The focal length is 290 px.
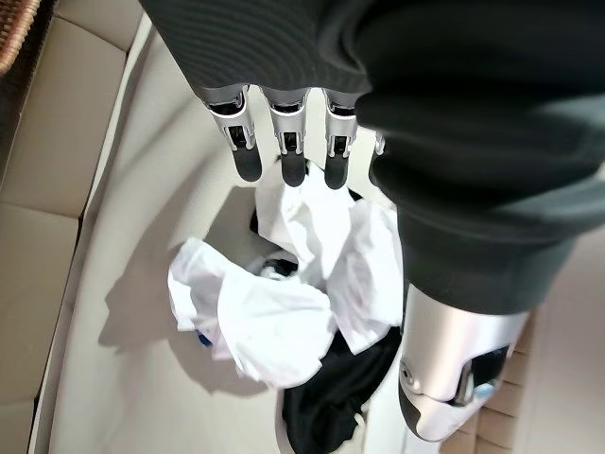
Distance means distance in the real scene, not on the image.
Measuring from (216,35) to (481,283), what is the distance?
81mm

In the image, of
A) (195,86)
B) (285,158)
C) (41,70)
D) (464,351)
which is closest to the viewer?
(464,351)

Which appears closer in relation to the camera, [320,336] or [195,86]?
[195,86]

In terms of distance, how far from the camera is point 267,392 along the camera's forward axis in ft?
1.169

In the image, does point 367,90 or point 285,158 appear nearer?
point 367,90

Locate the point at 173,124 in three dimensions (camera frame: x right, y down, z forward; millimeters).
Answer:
(-156, -136, 335)

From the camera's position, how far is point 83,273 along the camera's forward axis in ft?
1.119

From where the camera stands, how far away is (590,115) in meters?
0.044

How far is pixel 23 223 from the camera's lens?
0.312 m

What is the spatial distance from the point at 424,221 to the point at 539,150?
0.067 feet

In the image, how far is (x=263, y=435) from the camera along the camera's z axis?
361 mm

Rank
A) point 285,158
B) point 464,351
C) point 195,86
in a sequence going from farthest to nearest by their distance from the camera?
1. point 285,158
2. point 195,86
3. point 464,351

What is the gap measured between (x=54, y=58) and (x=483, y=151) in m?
0.447

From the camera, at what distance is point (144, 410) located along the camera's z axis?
1.026ft

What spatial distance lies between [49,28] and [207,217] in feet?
0.860

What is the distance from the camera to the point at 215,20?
0.066m

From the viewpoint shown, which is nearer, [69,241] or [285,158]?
[285,158]

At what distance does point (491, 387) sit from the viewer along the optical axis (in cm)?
7.4

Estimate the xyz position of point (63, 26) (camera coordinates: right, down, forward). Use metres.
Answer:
(-0.270, -0.238, 0.317)

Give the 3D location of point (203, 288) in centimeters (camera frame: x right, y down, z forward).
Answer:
(-11.4, 4.7, 31.5)

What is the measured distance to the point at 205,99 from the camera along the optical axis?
110 millimetres

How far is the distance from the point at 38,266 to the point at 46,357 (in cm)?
10.3

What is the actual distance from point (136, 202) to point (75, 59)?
17.3 cm
